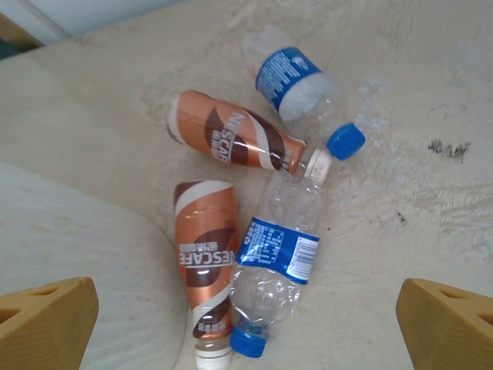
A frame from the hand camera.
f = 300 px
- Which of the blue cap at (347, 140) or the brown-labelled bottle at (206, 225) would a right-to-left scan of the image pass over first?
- The blue cap
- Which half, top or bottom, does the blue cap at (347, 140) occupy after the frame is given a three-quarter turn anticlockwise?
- Bottom
